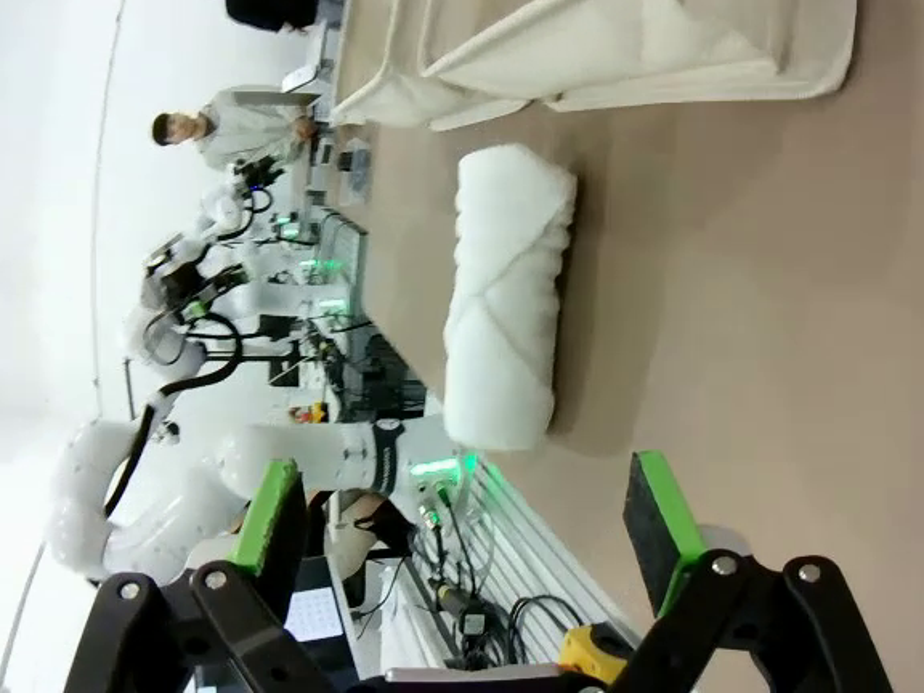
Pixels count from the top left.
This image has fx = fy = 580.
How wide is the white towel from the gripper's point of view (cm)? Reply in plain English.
Around 7.6 cm, I'd say.
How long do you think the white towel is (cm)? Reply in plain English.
It comes to about 21.5 cm.
